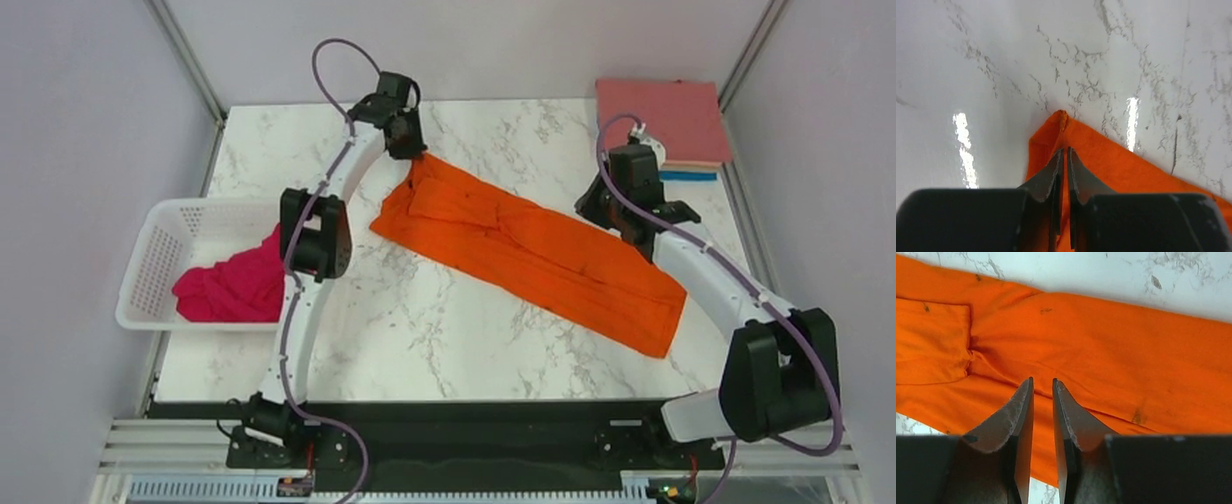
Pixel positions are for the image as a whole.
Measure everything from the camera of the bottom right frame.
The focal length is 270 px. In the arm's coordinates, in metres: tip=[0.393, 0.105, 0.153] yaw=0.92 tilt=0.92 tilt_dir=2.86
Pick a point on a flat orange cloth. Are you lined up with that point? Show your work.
Flat orange cloth: at (1103, 341)
Spot straight below the gripper: (1101, 366)
Offset right in the picture ≈ 0.002 m
Offset up in the picture ≈ 0.024 m
Picture right, in the arm's axes = (cos(yaw), sin(yaw)) = (cos(0.92), sin(0.92)) = (0.606, 0.796)
Picture up, in the arm's axes = (-sin(yaw), cos(yaw)) = (-0.796, 0.606)
Move = offset right × picture right + offset up × picture up = 0.002 × (0.606, 0.796) + 0.024 × (-0.796, 0.606) = (-0.018, 0.016) m
Target = tip + move = (0.393, 0.105) + (-0.018, 0.016) = (0.375, 0.121) m
Length of the move = √((-0.018)² + 0.016²) = 0.024 m
Lined up (within 0.02 m)? 0.024 ≥ 0.02, so no
